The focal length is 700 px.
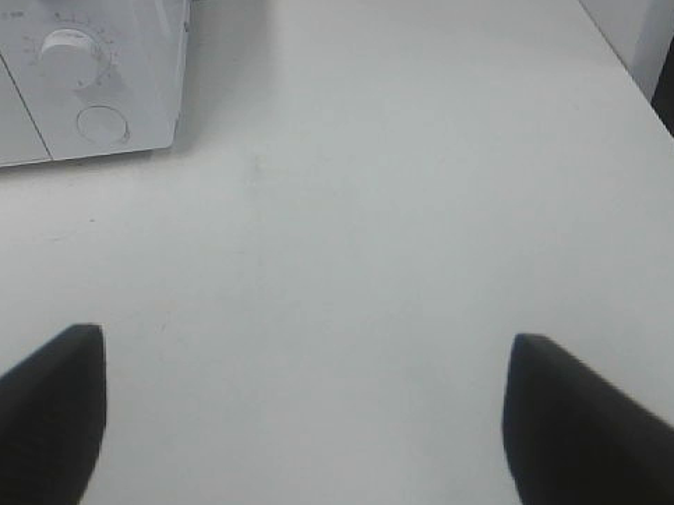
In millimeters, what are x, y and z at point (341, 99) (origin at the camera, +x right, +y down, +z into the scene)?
(4, -124, 561)

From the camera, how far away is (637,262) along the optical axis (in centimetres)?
44.7

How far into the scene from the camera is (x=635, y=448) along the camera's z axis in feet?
0.287

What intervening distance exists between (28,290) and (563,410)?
16.88 inches

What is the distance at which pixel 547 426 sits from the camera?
0.108 metres

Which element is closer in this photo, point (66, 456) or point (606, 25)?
point (66, 456)

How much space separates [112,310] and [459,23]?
38.8 cm

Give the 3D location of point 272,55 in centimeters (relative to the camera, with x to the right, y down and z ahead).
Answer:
(-5.7, -17.4, 60.4)

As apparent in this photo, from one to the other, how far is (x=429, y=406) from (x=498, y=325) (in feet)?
0.223

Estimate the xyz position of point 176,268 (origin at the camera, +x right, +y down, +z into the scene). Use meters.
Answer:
(-0.107, 0.011, 0.465)

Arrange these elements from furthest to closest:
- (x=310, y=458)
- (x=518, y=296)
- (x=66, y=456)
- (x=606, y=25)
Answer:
(x=606, y=25) → (x=518, y=296) → (x=310, y=458) → (x=66, y=456)

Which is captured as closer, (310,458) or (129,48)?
(310,458)

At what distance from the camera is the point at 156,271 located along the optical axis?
46.4 centimetres

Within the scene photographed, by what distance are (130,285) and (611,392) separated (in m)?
0.398

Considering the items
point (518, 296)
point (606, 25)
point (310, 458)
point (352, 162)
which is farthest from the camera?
point (606, 25)

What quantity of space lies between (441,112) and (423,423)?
25.7 centimetres

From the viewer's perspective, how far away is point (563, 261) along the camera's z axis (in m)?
0.451

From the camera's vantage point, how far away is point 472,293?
0.439 m

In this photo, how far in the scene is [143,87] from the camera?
0.469m

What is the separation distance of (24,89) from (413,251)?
0.927 feet

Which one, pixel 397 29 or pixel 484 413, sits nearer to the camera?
pixel 484 413

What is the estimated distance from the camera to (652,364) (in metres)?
0.403

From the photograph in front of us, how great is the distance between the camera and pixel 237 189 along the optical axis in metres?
0.505
